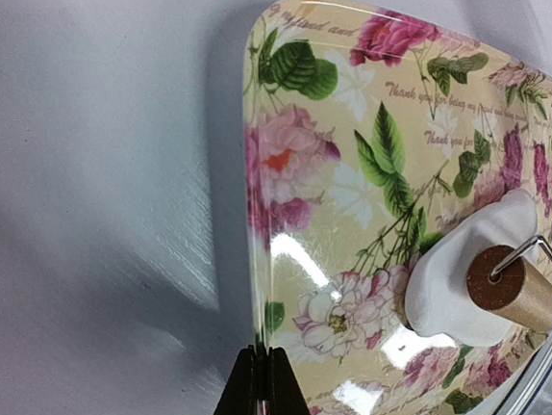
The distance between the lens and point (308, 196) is four inches.
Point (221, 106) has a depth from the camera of three inches.
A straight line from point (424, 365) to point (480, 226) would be three inches long.
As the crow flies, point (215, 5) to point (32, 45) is two inches.
